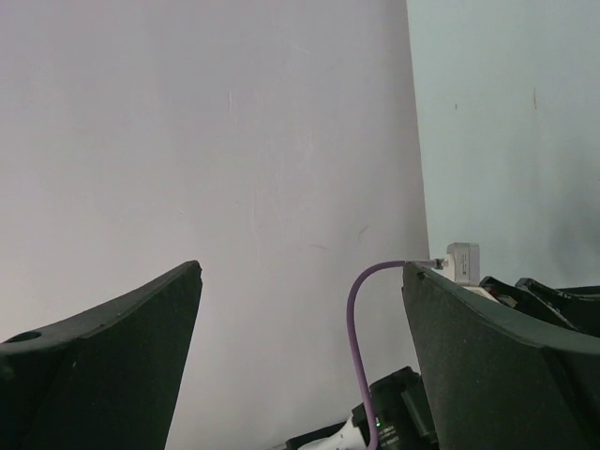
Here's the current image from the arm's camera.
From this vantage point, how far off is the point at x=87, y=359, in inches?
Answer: The point at x=87, y=359 sits about 2.8 inches away.
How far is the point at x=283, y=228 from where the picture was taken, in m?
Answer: About 0.683 metres.
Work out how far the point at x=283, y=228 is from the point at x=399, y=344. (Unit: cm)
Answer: I'd say 38.1 centimetres.
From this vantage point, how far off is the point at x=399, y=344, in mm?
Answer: Its depth is about 810 millimetres.
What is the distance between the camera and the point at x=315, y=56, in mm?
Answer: The camera is 652 millimetres from the point at x=315, y=56.
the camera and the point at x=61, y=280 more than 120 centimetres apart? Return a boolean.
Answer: false
